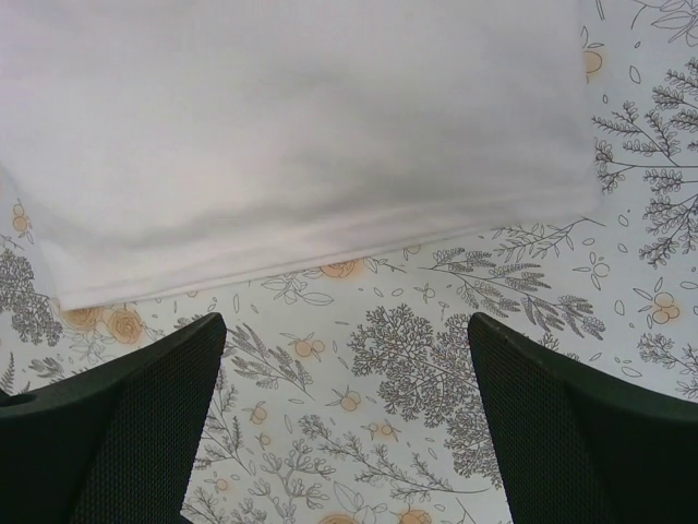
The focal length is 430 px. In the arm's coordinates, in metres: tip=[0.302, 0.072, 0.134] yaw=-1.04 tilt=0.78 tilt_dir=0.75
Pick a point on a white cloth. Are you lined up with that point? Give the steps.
White cloth: pixel (192, 144)
Spot straight below the gripper: (389, 275)
Offset right in the image ≈ -0.132 m
Offset up in the image ≈ 0.083 m
Image right, in the arm's axes = (cos(yaw), sin(yaw)) = (cos(-1.04), sin(-1.04)) = (0.506, -0.862)
Image up, in the arm's axes = (-sin(yaw), cos(yaw)) = (0.862, 0.506)
Move = offset right × image right + offset up × image up = -0.132 × (0.506, -0.862) + 0.083 × (0.862, 0.506) = (0.005, 0.156) m
Goal = tip + move = (0.302, 0.072) + (0.005, 0.156) = (0.307, 0.228) m
Length of the move = √(0.005² + 0.156²) = 0.156 m
Lined up (within 0.02 m)? 0.156 ≥ 0.02, so no
